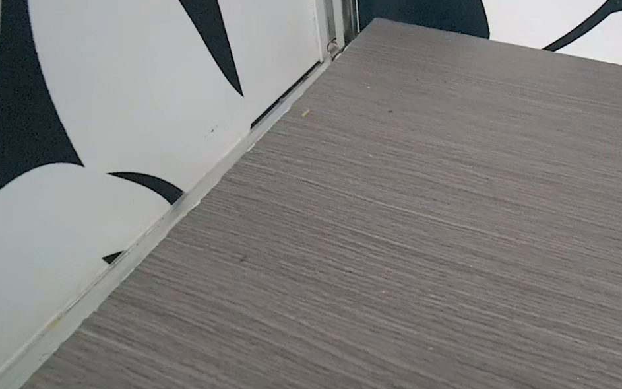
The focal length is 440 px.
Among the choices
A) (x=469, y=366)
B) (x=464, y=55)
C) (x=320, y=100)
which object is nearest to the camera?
(x=469, y=366)

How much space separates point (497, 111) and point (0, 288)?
32.3 centimetres

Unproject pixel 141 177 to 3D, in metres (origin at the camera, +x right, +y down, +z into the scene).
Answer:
(-0.110, -0.008, 0.339)

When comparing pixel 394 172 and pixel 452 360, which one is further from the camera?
pixel 394 172

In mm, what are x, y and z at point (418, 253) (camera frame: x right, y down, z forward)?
(59, 30, 230)

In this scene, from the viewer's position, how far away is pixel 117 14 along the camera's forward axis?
304 mm

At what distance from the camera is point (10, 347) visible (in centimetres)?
28.6

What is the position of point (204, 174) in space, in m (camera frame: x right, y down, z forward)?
(-0.080, -0.012, 0.388)

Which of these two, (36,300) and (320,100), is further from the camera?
(320,100)

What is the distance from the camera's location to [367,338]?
0.197m

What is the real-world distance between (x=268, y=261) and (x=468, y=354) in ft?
0.374

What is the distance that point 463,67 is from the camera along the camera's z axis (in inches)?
14.38

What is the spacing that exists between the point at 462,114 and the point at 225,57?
19.1 centimetres

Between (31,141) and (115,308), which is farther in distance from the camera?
(31,141)

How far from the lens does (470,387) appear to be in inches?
6.69

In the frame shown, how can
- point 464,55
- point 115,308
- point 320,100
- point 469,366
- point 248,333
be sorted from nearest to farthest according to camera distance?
point 469,366 < point 248,333 < point 115,308 < point 320,100 < point 464,55

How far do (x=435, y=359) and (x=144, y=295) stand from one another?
146 millimetres

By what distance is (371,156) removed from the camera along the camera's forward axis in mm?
297

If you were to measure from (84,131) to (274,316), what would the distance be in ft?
0.541

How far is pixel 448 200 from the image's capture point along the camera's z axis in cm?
25.6

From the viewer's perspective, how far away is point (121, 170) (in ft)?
1.066

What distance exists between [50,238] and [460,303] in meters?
0.239

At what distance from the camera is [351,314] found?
208 millimetres
